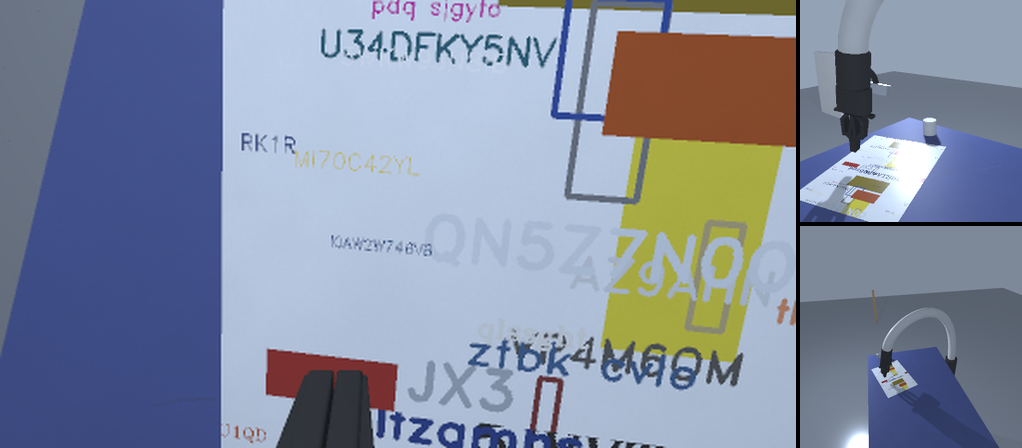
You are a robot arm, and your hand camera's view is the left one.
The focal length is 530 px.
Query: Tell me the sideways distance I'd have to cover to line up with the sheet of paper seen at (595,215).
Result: Right: 6.7 cm
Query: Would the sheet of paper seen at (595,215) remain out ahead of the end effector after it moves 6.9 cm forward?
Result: Nope
